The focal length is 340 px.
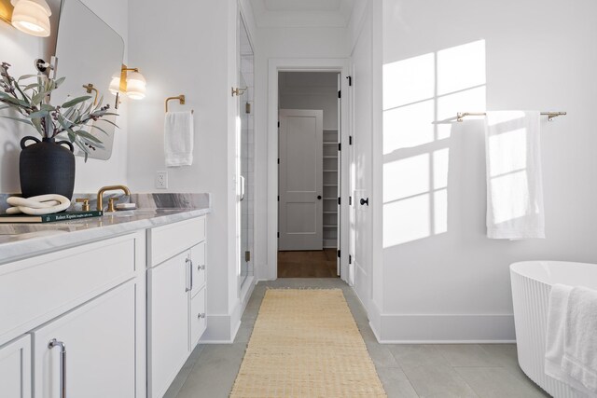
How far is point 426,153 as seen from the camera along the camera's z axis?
88.9 inches

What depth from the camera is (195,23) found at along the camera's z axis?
7.20ft

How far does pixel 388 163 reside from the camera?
2.27 meters

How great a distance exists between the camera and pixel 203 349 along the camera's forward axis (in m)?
2.16

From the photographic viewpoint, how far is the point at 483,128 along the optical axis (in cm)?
226

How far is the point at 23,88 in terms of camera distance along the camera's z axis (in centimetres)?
140

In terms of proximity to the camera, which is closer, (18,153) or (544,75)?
(18,153)

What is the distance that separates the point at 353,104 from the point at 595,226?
7.30ft

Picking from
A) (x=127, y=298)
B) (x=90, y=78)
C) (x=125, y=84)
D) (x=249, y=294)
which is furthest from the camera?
(x=249, y=294)

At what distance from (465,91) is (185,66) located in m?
1.85

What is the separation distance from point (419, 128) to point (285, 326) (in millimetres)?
1691

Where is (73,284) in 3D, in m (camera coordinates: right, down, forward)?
(-0.60, 0.23, 0.90)

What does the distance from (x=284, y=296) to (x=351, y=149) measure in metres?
1.66

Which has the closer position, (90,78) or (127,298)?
(127,298)

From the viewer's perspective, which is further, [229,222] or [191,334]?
[229,222]

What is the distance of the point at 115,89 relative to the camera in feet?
6.63

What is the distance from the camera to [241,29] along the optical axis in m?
2.88

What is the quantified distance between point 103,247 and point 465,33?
244 cm

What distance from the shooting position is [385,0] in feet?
7.37

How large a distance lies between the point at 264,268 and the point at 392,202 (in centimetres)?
200

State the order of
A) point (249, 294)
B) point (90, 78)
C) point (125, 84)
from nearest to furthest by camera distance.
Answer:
point (90, 78)
point (125, 84)
point (249, 294)

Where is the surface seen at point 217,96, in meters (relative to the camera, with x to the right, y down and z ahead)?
(-0.52, -0.67, 2.21)

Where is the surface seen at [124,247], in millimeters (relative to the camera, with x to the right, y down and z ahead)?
(-604, 169, 1186)
